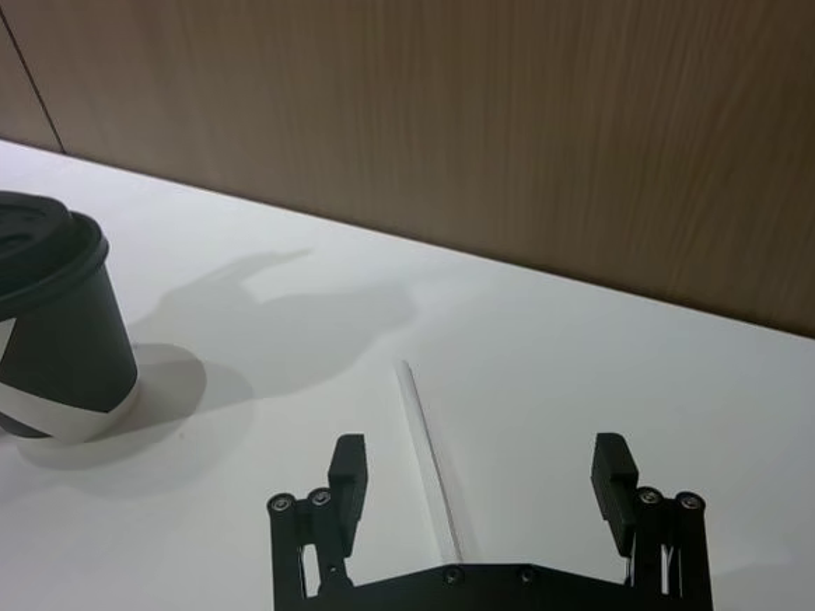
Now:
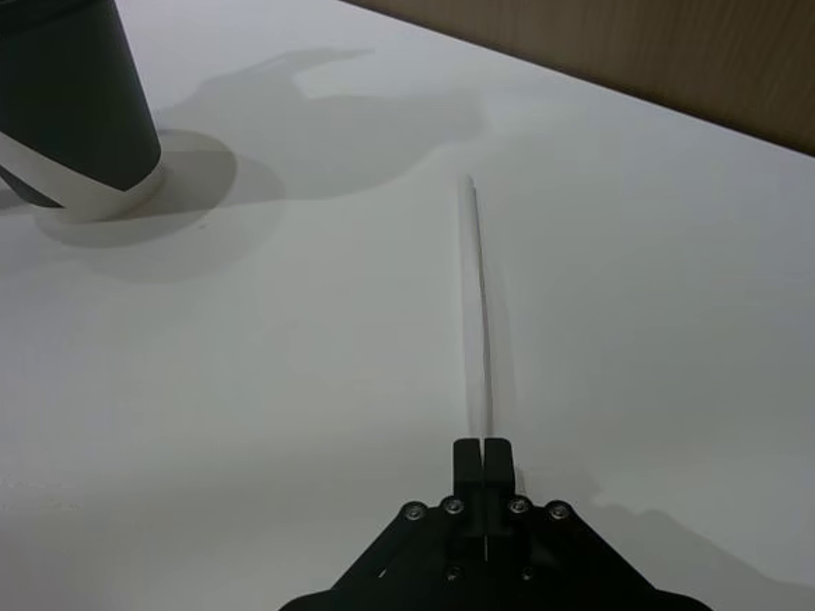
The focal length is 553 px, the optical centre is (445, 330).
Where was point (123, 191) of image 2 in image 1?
[106, 413]
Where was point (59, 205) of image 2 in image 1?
[48, 435]
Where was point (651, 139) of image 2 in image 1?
[554, 305]
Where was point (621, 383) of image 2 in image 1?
[562, 527]
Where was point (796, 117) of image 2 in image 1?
[660, 276]
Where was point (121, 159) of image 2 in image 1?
[105, 387]
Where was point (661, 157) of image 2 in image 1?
[564, 320]
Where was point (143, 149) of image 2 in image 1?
[125, 376]
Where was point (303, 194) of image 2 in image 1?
[268, 392]
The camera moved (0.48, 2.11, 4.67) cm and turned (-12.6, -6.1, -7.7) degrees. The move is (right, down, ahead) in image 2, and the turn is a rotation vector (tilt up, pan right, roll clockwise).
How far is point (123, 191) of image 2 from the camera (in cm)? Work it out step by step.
Match in image 1: (106, 413)
Lens distortion: small
Without the rotation = (106, 413) rotated by (12.6, 6.1, 7.7) degrees = (183, 250)
Parallax in x = 183 - 123 = 60 px
Pixels from centre = 183 - 445 = -262 px
Depth = (focal length * move right - pixels from centre * move ahead) / parallax = (553 * 0.48 - (-262) * 4.67) / 60 = (265.44 - (-1223.54)) / 60 = 1488.98 / 60 = 24.8 cm
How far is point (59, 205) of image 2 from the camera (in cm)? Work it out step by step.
Match in image 1: (48, 435)
Lens distortion: small
Without the rotation = (48, 435) rotated by (12.6, 6.1, 7.7) degrees = (132, 263)
Parallax in x = 132 - 59 = 73 px
Pixels from centre = 132 - 445 = -313 px
Depth = (focal length * move right - pixels from centre * move ahead) / parallax = (553 * 0.48 - (-313) * 4.67) / 73 = (265.44 - (-1461.71)) / 73 = 1727.15 / 73 = 23.7 cm
